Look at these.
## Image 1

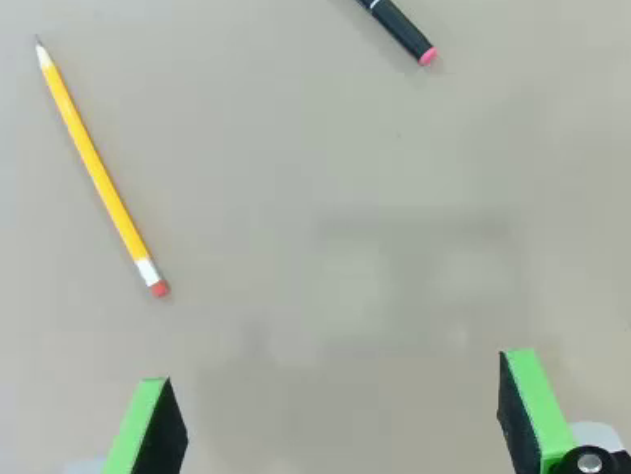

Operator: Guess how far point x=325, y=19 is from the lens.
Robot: around 0.259 metres
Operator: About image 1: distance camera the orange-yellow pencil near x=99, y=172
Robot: around 0.269 metres
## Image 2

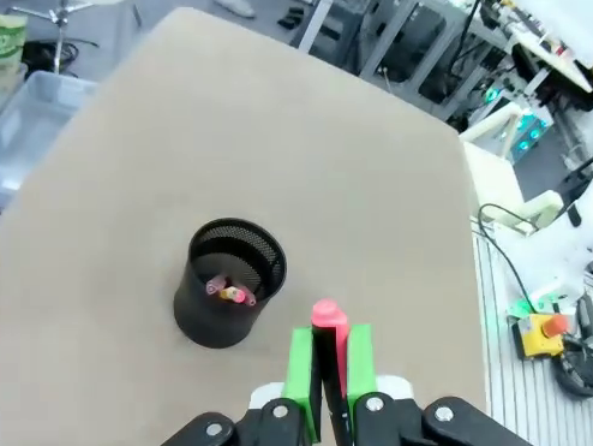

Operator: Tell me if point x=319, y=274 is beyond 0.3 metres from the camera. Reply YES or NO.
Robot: YES
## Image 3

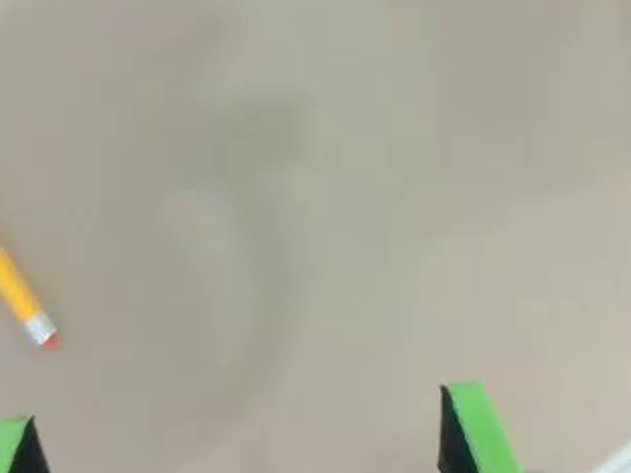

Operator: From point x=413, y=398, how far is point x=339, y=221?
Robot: around 0.113 metres
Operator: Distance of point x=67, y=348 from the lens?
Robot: around 0.323 metres
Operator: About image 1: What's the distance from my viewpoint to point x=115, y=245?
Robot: around 0.271 metres
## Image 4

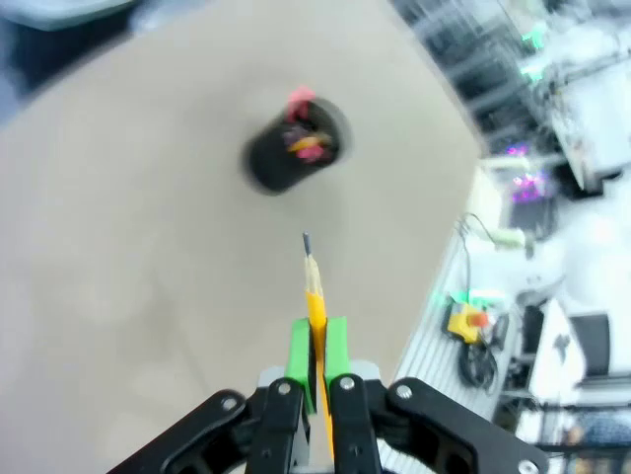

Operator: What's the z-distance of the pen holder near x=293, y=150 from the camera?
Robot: around 0.350 metres
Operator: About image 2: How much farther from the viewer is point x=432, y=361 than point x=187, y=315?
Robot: around 0.112 metres
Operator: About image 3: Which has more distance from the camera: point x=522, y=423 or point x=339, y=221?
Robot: point x=522, y=423
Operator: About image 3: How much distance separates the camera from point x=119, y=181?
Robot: around 0.306 metres
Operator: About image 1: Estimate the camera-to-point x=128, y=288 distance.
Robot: around 0.268 metres
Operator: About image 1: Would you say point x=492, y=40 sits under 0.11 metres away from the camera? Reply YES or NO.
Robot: NO
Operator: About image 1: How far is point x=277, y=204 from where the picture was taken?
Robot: around 0.257 metres
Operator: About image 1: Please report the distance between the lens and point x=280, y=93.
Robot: around 0.260 metres
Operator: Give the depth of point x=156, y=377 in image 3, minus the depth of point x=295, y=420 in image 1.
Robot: 0.090 metres
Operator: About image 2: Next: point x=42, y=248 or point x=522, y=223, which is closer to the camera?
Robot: point x=42, y=248
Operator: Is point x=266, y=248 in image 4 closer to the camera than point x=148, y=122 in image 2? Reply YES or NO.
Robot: YES
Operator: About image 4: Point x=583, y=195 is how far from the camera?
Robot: around 2.351 metres
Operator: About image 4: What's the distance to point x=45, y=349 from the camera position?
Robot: around 0.265 metres
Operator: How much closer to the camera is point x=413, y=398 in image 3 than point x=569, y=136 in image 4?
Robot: 1.619 metres
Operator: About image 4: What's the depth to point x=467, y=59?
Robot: around 2.135 metres
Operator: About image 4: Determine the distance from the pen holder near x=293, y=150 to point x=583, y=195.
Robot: around 3.008 metres
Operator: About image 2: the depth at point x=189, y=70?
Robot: around 0.626 metres
